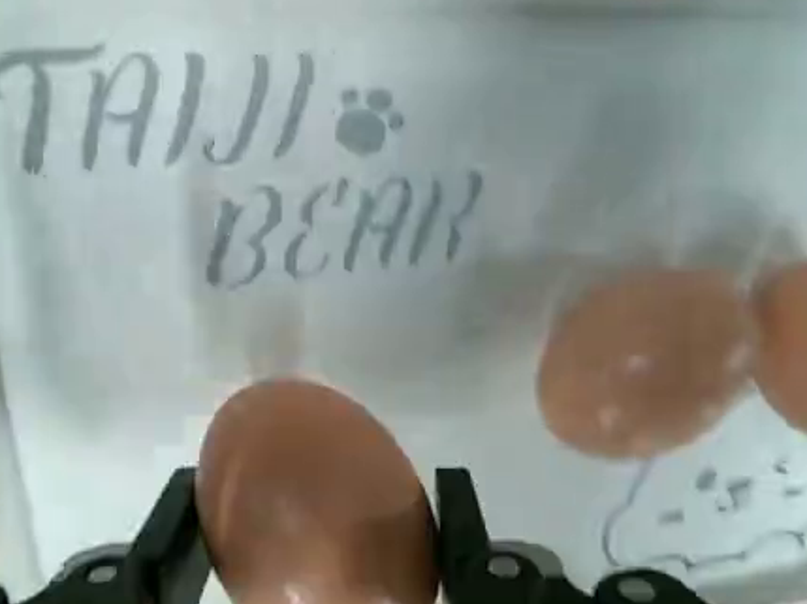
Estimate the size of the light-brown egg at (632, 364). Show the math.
Actual span: about 5.1 cm
Edges: (540, 364), (753, 364)
Span in pixels = 753 - 540 = 213 px
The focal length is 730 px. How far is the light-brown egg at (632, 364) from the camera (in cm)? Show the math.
Depth = focal length * actual span / span in pixels = 730 * 5.1 / 213 = 17.5 cm
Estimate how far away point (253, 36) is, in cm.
15.0
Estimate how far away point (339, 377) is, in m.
0.189
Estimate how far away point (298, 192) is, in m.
0.166
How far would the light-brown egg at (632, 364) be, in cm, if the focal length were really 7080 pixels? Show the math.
Depth = focal length * actual span / span in pixels = 7080 * 5.1 / 213 = 169.5 cm
